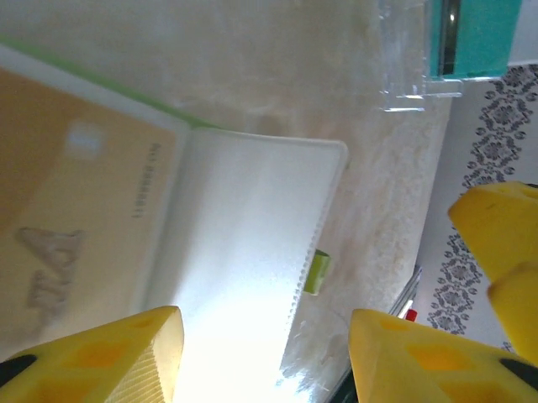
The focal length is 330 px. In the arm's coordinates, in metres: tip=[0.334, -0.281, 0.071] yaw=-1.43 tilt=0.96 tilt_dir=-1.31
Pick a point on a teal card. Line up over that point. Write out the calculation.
Teal card: at (471, 38)
Where the gripper would land: (150, 266)
Gap right in the picture ≈ 0.254 m
Gap up in the picture ≈ 0.097 m
Picture right, in the arm's axes = (cos(yaw), sin(yaw)) = (cos(-1.43), sin(-1.43)) = (0.140, -0.990)
Picture up, in the arm's axes = (-sin(yaw), cos(yaw)) = (0.990, 0.140)
Move = gap right × picture right + gap up × picture up = 0.254 × (0.140, -0.990) + 0.097 × (0.990, 0.140) = (0.132, -0.238) m
New position = tip + move = (0.334, -0.281) + (0.132, -0.238) = (0.466, -0.519) m
Length of the move = √(0.132² + (-0.238)²) = 0.272 m
Lined up before moving (within 0.02 m)? 0.272 ≥ 0.02, so no
